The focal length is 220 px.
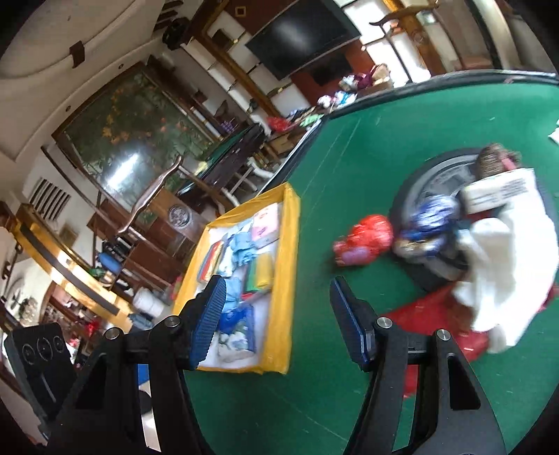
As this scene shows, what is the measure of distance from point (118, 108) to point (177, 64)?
1.215 metres

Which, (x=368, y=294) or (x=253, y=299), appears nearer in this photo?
(x=368, y=294)

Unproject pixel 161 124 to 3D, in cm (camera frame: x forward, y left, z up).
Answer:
(278.3, 184.7, 169.1)

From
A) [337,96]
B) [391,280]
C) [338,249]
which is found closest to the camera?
[391,280]

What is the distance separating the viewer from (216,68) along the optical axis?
2.404m

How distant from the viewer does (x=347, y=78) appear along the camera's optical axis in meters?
1.801

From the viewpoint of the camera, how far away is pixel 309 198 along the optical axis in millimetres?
381

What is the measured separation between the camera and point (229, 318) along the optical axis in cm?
25.8

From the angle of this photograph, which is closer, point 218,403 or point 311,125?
point 218,403

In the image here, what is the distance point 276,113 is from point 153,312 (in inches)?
128.66

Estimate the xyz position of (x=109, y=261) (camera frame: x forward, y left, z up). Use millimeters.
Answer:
(2425, 2445, -452)

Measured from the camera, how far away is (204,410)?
0.681 ft

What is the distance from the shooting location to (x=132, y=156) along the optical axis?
2611 mm

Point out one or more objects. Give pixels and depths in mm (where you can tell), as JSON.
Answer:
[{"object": "round dark inset", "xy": [444, 175], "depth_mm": 207}, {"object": "white cloth", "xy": [503, 280]}]

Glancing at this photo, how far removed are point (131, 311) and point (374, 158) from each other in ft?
11.591

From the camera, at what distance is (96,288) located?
7.330 feet

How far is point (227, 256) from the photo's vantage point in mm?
360

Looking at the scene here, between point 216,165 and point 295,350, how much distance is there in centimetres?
169.9
